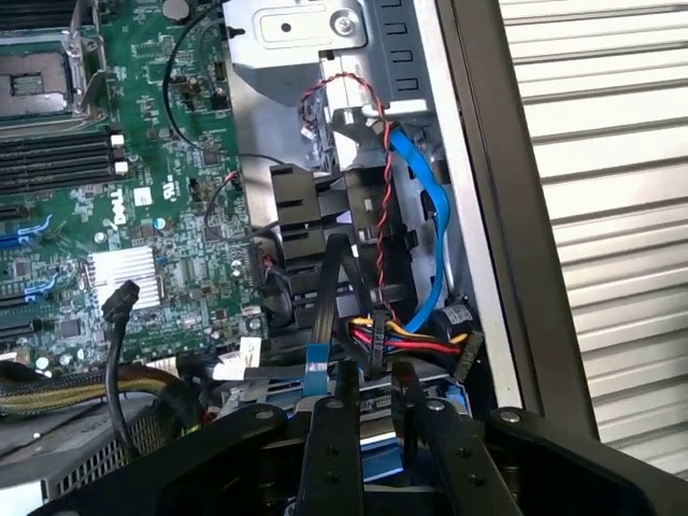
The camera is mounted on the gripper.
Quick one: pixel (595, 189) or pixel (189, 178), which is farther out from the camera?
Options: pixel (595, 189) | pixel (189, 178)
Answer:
pixel (595, 189)
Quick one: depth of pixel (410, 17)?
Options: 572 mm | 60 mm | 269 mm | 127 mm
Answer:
269 mm
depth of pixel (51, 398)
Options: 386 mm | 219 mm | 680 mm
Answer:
219 mm
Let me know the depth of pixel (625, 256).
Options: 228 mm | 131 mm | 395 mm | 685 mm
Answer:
395 mm
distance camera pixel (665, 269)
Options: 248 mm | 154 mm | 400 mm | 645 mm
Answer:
400 mm
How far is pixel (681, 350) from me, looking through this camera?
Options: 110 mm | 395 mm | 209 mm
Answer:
395 mm
